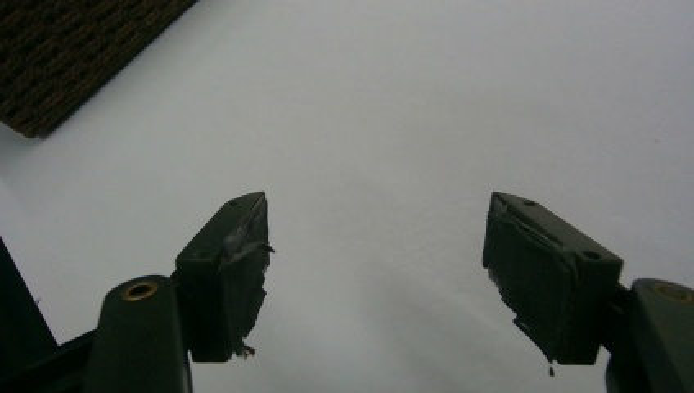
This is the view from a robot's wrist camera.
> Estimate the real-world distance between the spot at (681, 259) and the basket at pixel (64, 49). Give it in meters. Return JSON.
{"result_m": 0.405}
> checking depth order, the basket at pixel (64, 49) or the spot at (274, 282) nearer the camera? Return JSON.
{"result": "spot at (274, 282)"}
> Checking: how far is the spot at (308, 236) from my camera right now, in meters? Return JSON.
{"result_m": 0.192}
